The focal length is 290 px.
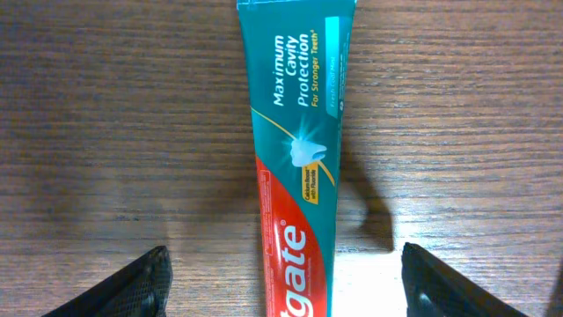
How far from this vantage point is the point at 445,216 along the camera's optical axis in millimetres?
104

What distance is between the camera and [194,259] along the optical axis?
0.341 feet

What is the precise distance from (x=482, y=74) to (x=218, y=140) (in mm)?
93

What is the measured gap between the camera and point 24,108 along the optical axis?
0.093m

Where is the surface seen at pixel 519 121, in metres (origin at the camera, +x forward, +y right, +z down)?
(0.100, 0.085, -0.013)

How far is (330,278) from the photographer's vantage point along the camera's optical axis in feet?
0.282

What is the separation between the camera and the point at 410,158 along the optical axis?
0.100 metres

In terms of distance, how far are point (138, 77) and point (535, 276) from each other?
0.163 meters

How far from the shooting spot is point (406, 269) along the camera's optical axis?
0.090 metres

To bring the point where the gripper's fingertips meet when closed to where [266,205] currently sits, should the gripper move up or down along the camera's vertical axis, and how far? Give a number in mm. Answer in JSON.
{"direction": "up", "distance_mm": 21}

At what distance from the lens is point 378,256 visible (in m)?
0.106

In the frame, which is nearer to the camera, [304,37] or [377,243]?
[304,37]

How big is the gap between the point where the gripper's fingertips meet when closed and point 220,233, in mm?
24

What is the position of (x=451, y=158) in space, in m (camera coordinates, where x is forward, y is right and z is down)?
(0.101, 0.061, 0.000)

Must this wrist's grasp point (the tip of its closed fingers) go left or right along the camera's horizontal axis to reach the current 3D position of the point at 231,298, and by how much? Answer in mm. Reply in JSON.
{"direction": "left", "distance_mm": 18}

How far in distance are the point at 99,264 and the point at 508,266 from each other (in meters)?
0.153

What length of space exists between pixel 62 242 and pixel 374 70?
125 mm

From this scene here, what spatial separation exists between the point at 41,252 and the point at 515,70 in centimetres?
17.8

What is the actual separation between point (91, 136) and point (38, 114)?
0.060ft

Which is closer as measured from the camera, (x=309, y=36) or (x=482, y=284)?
(x=309, y=36)

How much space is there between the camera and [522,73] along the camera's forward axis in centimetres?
9.7

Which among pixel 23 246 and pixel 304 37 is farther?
pixel 23 246

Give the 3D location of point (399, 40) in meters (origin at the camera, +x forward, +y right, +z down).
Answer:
(0.094, 0.040, -0.039)

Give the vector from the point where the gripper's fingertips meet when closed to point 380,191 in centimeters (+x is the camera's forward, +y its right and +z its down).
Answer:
(0.7, 3.6, -2.3)

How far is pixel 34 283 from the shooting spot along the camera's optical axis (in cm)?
10.4
